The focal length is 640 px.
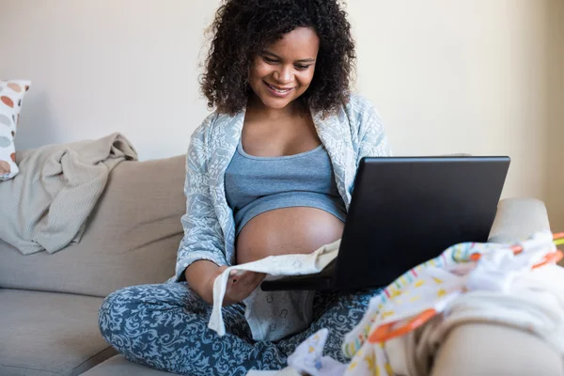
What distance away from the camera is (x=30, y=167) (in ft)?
6.81

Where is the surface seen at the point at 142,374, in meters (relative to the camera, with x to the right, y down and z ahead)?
(-0.25, 0.34, 1.16)

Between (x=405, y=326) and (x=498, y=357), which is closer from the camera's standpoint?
(x=498, y=357)

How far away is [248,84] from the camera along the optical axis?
1.45 meters

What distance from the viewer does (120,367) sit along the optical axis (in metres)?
1.21

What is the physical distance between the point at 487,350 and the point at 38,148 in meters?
2.09

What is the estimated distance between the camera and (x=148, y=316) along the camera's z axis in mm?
1158

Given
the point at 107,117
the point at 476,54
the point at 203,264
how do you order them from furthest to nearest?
the point at 107,117 → the point at 476,54 → the point at 203,264

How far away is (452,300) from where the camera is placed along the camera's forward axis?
2.26 ft

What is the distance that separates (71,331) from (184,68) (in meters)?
1.01

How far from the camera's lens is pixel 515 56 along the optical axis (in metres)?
1.70

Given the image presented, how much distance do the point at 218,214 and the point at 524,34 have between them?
0.96m

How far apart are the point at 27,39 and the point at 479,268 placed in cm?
227

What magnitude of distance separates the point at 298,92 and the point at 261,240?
331 mm

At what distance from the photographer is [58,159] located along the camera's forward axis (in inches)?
80.9

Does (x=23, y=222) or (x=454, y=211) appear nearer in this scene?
(x=454, y=211)

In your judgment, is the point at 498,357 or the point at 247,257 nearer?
the point at 498,357

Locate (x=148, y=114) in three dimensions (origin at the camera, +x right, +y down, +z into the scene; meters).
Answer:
(-0.48, -0.26, 2.27)

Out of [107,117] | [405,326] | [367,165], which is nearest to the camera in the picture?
[405,326]

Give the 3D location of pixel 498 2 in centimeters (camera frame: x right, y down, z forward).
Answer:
(58, -49, 170)

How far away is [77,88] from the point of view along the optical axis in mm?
2424

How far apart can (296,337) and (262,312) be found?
8cm

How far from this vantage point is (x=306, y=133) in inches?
55.6
